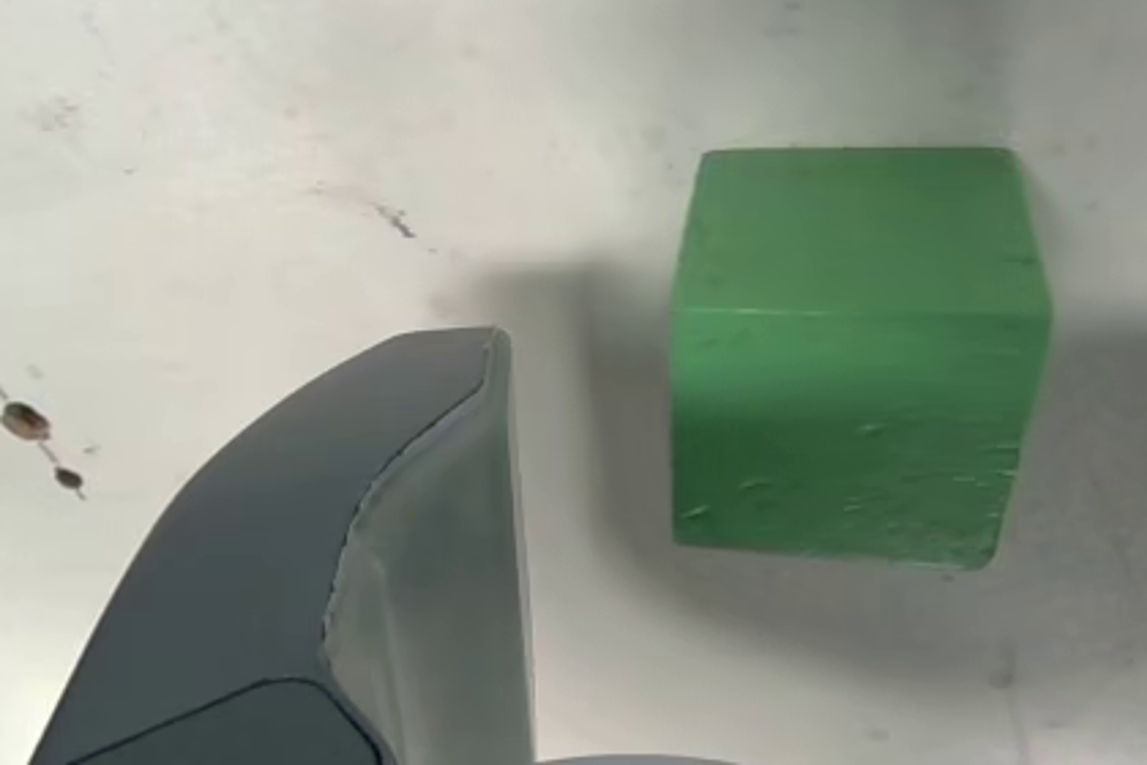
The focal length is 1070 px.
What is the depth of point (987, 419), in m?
0.120
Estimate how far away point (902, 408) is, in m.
0.122
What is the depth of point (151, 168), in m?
0.174
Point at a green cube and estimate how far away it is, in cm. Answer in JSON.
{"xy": [858, 351], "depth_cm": 11.9}
